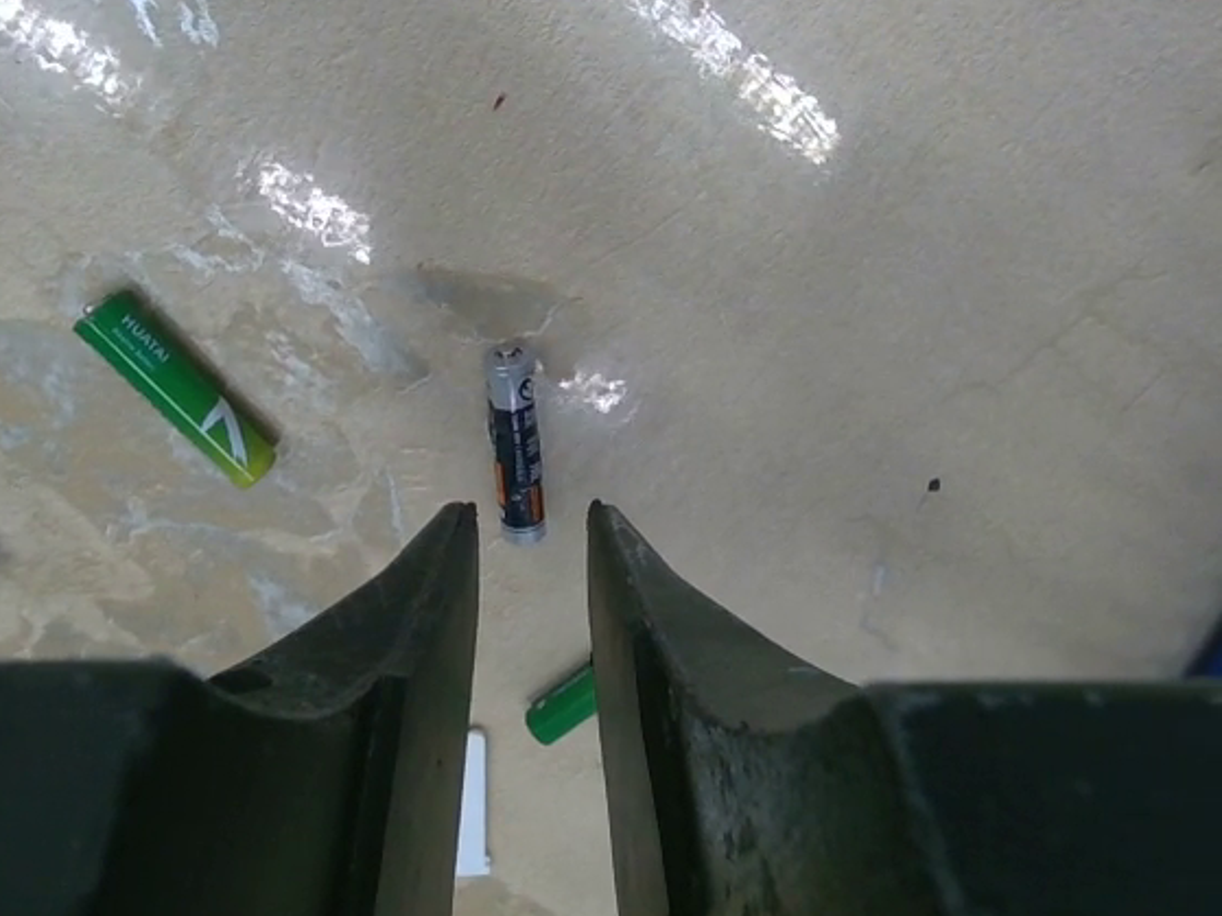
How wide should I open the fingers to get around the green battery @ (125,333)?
0.4 inches
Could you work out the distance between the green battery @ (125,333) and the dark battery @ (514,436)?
2.8 inches
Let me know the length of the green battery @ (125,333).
1.7 inches
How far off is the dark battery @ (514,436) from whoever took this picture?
6.5 inches
